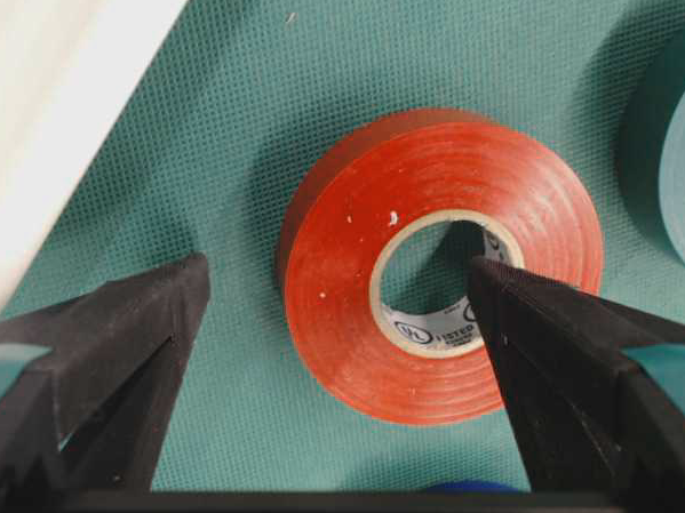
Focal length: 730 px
Of point column 662, row 478 and the red-orange tape near column 440, row 263, which has the smaller depth?
[A] the red-orange tape near column 440, row 263 [B] point column 662, row 478
[B] point column 662, row 478
Along the viewing direction, how far away is point column 299, row 435?
[A] 10.3 cm [B] 19.2 cm [C] 5.5 cm [D] 3.0 cm
[B] 19.2 cm
distance from camera to point column 50, row 264?
[A] 79.9 cm [B] 16.2 cm [C] 46.9 cm [D] 27.6 cm
[B] 16.2 cm
Next: point column 638, row 418 or point column 292, row 435, which is closer to the camera?
[A] point column 638, row 418 [B] point column 292, row 435
[A] point column 638, row 418
I want to know how far point column 32, row 217 is from the camera.
[A] 54.5 cm [B] 116.9 cm [C] 11.8 cm [D] 25.4 cm
[C] 11.8 cm
Tell me how far it is between point column 638, row 418 and the red-orange tape near column 440, row 263.
[A] 9.6 cm [B] 5.2 cm [C] 2.9 cm [D] 1.6 cm
[A] 9.6 cm
How far is point column 619, row 171 from me, looking through this camera?
[A] 45.1 cm [B] 18.2 cm [C] 28.6 cm [D] 70.9 cm
[B] 18.2 cm
